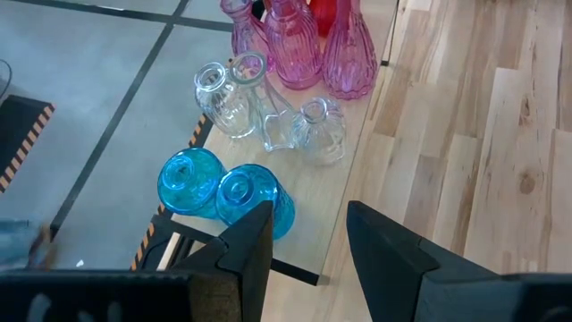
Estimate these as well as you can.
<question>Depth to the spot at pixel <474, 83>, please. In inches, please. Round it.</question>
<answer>20 inches</answer>
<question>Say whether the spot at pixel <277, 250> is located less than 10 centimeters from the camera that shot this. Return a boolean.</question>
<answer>false</answer>
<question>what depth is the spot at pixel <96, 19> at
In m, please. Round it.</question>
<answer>2.21 meters</answer>
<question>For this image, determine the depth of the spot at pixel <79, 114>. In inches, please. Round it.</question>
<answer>73 inches</answer>
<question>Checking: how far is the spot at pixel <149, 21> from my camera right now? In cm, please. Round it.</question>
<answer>208 centimeters</answer>
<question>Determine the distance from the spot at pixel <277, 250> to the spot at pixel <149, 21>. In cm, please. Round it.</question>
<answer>231 centimeters</answer>
